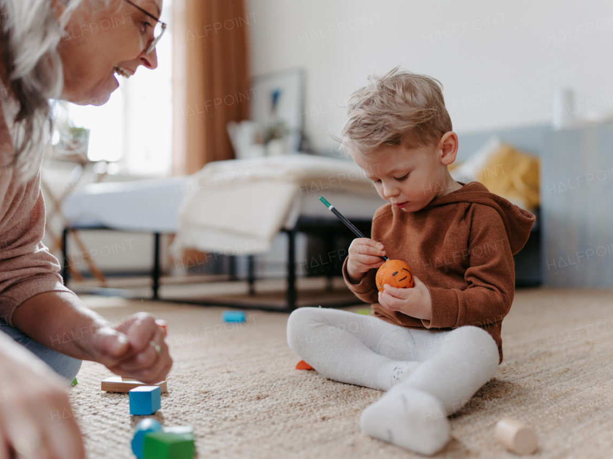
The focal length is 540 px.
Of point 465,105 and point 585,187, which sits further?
point 465,105

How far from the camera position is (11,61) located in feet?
1.66

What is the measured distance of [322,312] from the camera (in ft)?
3.08

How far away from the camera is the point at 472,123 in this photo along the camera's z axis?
343 centimetres

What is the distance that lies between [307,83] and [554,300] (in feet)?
8.71

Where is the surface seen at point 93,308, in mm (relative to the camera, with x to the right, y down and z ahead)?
(-795, 294, 1999)

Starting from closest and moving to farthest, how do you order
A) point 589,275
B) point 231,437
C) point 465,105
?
point 231,437, point 589,275, point 465,105

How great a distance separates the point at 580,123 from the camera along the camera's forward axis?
2812mm

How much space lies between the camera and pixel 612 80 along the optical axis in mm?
2938

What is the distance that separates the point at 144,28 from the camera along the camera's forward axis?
0.66 m

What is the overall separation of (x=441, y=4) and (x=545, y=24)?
2.26 ft

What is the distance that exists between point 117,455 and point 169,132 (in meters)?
3.81

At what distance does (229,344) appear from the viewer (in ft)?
4.17

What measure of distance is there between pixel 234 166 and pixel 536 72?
2125 millimetres

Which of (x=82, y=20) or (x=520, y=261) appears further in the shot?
(x=520, y=261)

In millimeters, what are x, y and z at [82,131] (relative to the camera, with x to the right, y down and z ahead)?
(-1194, -519, 2848)

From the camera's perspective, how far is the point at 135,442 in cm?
56

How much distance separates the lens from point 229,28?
171 inches

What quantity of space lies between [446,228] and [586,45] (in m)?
2.70

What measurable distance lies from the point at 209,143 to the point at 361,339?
3503 millimetres

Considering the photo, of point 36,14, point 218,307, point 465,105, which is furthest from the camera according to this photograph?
point 465,105

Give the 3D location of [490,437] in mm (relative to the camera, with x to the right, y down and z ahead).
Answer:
(211, 239, 625)

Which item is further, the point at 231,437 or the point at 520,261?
the point at 520,261
